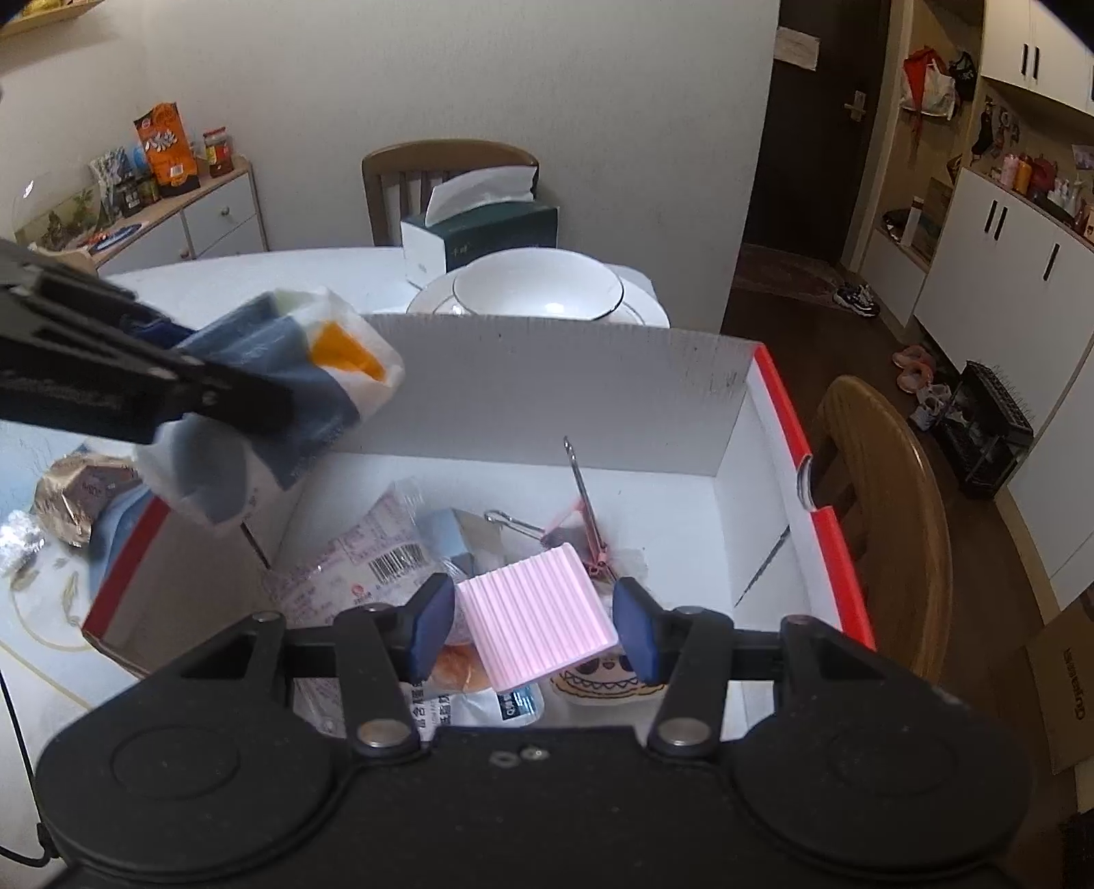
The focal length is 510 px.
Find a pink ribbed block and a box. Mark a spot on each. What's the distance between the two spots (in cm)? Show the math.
Pink ribbed block: at (537, 619), depth ≈ 14.7 cm
Box: at (476, 232), depth ≈ 45.1 cm
Offset in the image plane ≈ 27.6 cm
Depth offset = 45.1 − 14.7 = 30.4 cm
Distance = √(offset in the image plane² + depth offset²) = √(27.6² + 30.4²) = 41.1 cm
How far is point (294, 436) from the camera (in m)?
0.171
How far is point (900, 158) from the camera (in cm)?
179.5
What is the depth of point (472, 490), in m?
0.320
